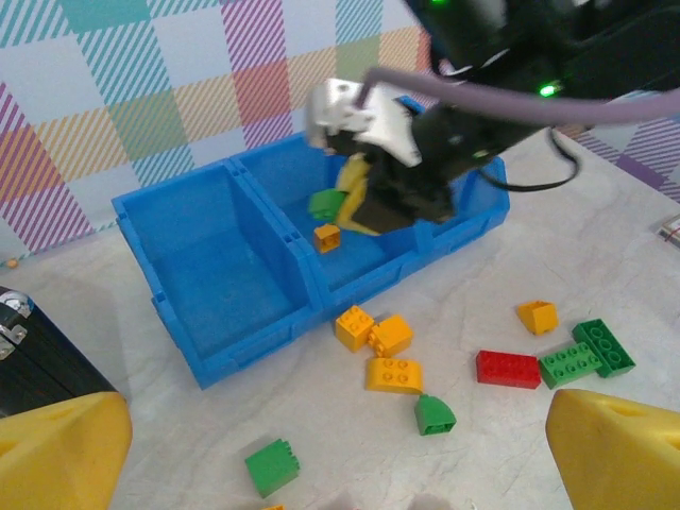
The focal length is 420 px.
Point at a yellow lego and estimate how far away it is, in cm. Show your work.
Pixel: (388, 374)
Edge pixels: (366, 373), (421, 377)
Apparent span = sqrt((421 - 366)^2 + (377 - 373)^2) = 55 px
Actual span: about 6.0 cm
Depth = focal length * actual span / apparent span = 420 * 6.0 / 55 = 45.8 cm
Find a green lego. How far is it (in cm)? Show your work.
Pixel: (272, 466)
Edge pixels: (253, 480), (292, 455)
Apparent span = sqrt((292 - 253)^2 + (480 - 455)^2) = 46 px
Actual span: about 4.1 cm
Depth = focal length * actual span / apparent span = 420 * 4.1 / 46 = 37.4 cm
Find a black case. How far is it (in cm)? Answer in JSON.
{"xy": [44, 369], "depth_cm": 31.1}
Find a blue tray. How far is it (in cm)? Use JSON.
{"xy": [218, 236], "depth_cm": 60.0}
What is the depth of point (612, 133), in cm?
78.5
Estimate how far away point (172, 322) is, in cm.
39.2
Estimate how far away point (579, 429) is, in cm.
8.2
